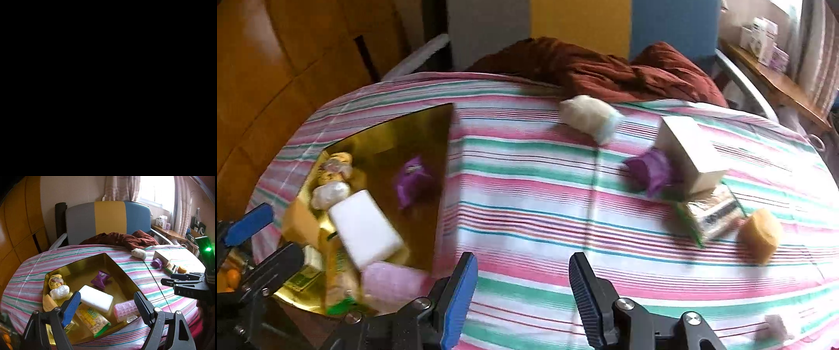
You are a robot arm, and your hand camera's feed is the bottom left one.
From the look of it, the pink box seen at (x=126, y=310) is 18.2 cm from the camera.
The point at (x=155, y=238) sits 132.8 cm from the camera.
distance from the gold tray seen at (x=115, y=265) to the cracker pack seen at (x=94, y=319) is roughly 19.3 cm
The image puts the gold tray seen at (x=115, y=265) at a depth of 29.6 cm.
